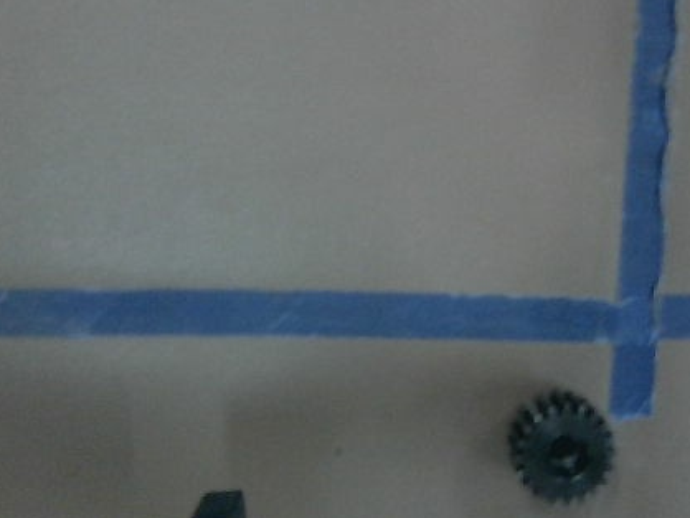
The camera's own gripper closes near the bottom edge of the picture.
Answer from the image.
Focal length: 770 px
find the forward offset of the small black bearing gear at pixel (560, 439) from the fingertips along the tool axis 0.3 inches
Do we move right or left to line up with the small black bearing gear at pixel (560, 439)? right
